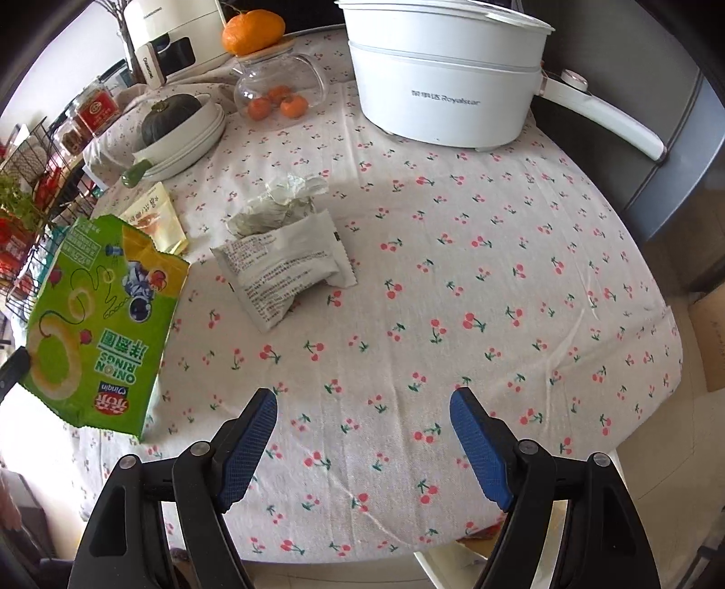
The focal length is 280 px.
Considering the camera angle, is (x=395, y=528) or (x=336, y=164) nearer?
(x=395, y=528)

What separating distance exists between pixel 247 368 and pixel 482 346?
0.175m

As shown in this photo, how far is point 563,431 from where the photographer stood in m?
0.155

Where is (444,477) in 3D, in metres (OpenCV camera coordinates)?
(0.053, 0.105, 0.158)

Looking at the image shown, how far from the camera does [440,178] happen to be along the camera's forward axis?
248mm

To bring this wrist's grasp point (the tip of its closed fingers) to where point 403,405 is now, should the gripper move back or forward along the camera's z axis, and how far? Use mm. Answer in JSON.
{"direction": "forward", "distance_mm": 51}

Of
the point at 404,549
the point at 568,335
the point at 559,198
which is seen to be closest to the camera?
the point at 404,549

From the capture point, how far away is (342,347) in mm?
199

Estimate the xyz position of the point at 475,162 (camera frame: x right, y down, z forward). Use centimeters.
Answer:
(12.1, -17.0, 25.3)

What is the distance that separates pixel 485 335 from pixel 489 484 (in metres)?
0.138

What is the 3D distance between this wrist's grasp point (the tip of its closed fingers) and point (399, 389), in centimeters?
6.1

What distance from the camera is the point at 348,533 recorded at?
0.485 ft

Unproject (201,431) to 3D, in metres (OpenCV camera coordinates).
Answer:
(-0.128, 0.088, 0.181)

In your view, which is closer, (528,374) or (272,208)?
(528,374)

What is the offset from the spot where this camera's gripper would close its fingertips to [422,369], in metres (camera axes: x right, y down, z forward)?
(0.038, -0.002, 0.058)

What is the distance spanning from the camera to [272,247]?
0.197 meters

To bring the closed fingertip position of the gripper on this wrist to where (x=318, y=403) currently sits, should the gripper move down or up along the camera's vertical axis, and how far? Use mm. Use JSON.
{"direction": "down", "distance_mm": 22}

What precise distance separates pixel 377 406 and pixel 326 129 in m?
0.328

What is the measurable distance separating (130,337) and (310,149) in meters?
0.276

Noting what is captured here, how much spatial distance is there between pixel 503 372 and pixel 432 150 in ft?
0.788

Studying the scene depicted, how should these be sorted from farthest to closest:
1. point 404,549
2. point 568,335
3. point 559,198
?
point 559,198, point 568,335, point 404,549

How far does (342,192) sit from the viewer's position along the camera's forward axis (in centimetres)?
25.3

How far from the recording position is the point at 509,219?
0.224m

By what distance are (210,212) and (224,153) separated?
0.406ft

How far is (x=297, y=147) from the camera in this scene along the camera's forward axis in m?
0.291

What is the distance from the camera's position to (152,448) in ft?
0.569

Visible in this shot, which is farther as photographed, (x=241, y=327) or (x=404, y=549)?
(x=241, y=327)
